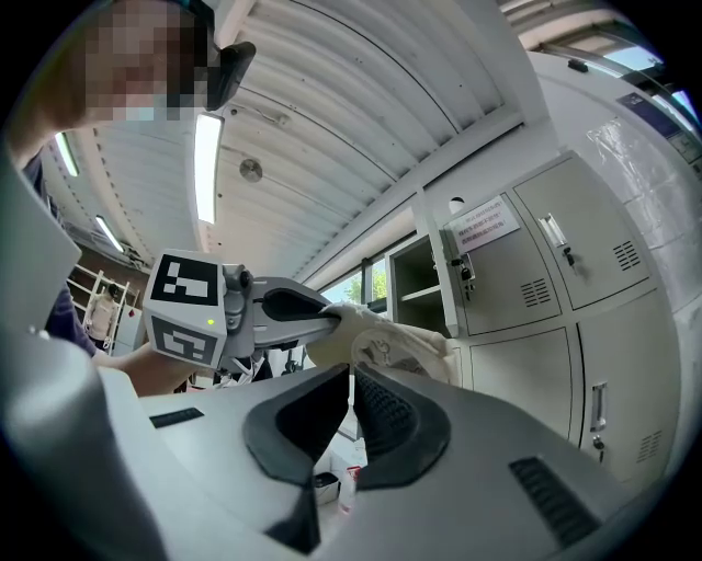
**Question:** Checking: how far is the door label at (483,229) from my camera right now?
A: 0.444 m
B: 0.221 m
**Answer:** A

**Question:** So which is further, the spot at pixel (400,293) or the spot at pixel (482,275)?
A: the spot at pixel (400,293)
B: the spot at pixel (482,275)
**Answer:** A

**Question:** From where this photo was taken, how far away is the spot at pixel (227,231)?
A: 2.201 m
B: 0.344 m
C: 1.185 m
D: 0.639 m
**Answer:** A

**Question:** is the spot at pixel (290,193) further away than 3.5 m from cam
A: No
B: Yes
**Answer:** A

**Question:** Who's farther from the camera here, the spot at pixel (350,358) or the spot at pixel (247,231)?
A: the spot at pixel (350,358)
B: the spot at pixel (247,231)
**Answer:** B

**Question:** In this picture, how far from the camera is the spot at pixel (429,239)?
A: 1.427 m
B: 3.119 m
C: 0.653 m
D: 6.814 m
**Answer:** C

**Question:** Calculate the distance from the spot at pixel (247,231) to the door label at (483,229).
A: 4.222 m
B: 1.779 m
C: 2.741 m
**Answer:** C

